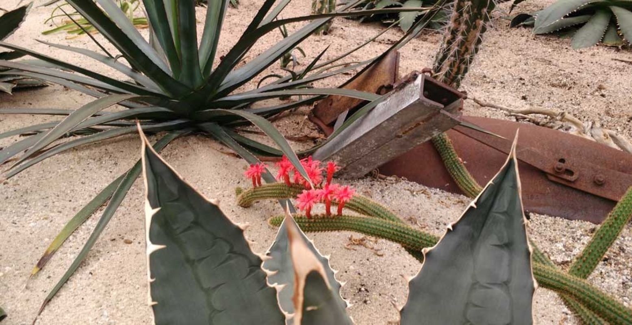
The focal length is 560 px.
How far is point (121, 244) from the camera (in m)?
1.091
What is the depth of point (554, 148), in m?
1.305
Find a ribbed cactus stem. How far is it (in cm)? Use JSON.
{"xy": [455, 166], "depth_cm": 125.8}
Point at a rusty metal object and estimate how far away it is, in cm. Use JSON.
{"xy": [394, 126], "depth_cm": 113.0}
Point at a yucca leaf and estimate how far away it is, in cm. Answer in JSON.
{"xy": [108, 215], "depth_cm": 106.8}
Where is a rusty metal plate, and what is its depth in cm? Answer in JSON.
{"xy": [361, 83], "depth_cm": 145.6}
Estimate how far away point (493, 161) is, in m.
1.309
